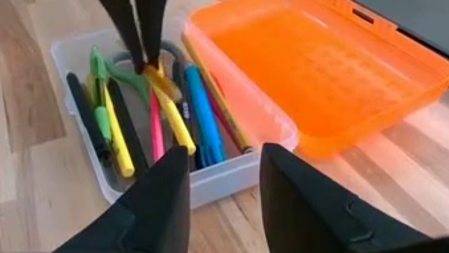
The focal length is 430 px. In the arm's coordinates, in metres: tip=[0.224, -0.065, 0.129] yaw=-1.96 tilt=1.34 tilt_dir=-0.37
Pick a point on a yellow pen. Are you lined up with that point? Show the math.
Yellow pen: pixel (122, 152)
Spot straight below the gripper: below the image
Offset right in the image ≈ -0.061 m
Offset up in the image ≈ 0.143 m
Image right, in the arm's axes = (cos(yaw), sin(yaw)) = (cos(-1.96), sin(-1.96)) = (-0.379, -0.925)
Image up, in the arm's axes = (-sin(yaw), cos(yaw)) = (0.925, -0.379)
Move = offset right × image right + offset up × image up = -0.061 × (-0.379, -0.925) + 0.143 × (0.925, -0.379) = (0.155, 0.002) m
Goal = tip + move = (0.224, -0.065) + (0.155, 0.002) = (0.379, -0.063) m
Length of the move = √(0.155² + 0.002²) = 0.155 m
Lined up (within 0.02 m)? 0.155 ≥ 0.02, so no
